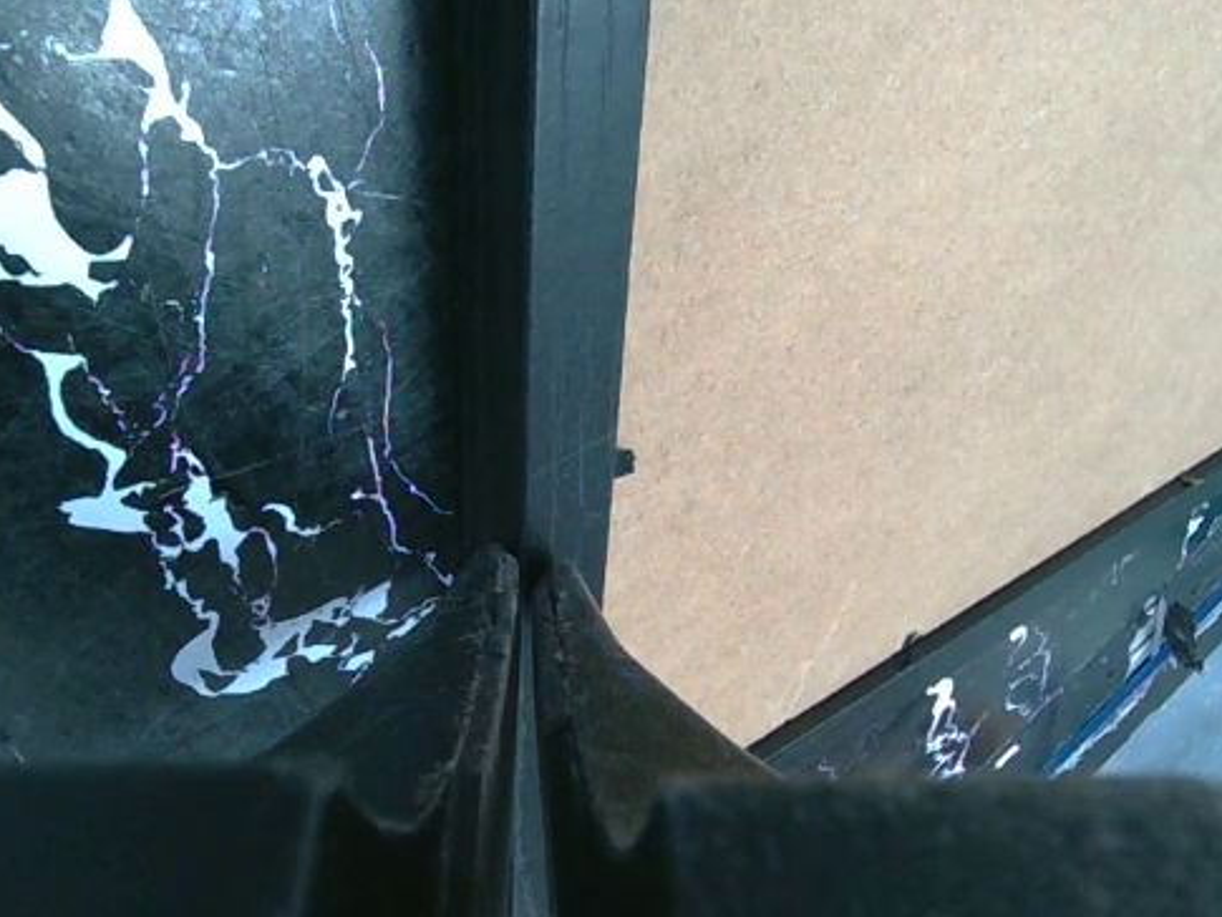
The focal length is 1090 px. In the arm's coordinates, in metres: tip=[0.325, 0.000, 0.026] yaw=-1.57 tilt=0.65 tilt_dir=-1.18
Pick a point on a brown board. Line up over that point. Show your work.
Brown board: at (1104, 91)
Where the gripper would land: (474, 526)
Error right in the picture: about 0.124 m
Error up in the picture: about 0.042 m
Picture right, in the arm's axes = (cos(yaw), sin(yaw)) = (cos(-1.57), sin(-1.57)) = (0.001, -1.000)
Picture up, in the arm's axes = (-sin(yaw), cos(yaw)) = (1.000, 0.001)
Move = error right * picture right + error up * picture up = 0.124 * (0.001, -1.000) + 0.042 * (1.000, 0.001) = (0.042, -0.124) m
Target = tip + move = (0.325, 0.000) + (0.042, -0.124) = (0.367, -0.124) m
Length of the move = sqrt(0.042^2 + (-0.124)^2) = 0.131 m
Lined up before the move (within 0.02 m)? 0.131 >= 0.02, so no
